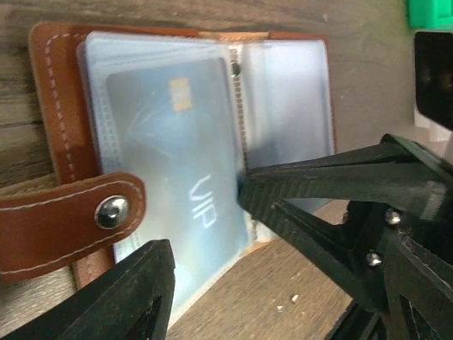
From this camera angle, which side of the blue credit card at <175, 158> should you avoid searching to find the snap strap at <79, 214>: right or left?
Right
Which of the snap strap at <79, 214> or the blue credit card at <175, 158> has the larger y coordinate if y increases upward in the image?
The blue credit card
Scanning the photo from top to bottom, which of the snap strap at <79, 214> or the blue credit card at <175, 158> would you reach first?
The blue credit card
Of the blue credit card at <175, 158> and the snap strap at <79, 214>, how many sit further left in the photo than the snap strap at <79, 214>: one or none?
None
